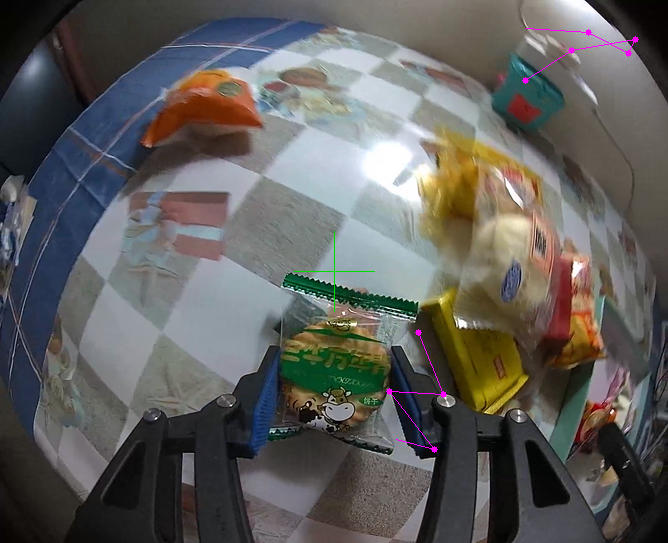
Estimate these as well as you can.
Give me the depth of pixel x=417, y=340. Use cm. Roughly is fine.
15 cm
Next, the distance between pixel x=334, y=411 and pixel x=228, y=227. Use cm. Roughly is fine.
12 cm
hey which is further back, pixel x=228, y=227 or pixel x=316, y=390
pixel x=228, y=227
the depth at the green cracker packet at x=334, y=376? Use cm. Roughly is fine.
10 cm
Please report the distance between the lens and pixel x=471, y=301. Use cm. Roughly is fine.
12 cm
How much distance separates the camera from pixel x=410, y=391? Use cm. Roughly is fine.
8 cm
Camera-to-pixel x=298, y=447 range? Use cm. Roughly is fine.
12 cm
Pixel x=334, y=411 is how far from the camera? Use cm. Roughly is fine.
10 cm
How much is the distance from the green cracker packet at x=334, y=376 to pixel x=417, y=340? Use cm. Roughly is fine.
7 cm
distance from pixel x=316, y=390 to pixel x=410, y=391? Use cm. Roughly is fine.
4 cm
